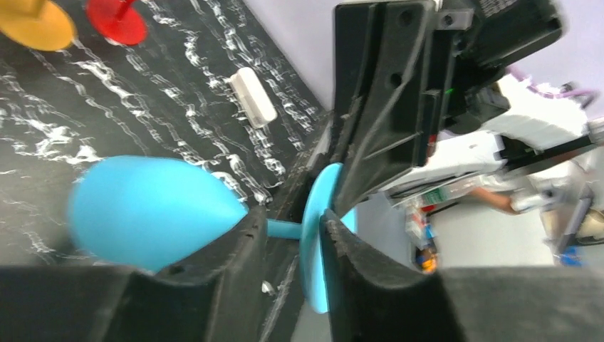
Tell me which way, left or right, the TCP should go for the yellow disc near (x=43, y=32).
left
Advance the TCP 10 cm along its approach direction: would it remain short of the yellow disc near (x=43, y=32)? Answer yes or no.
yes
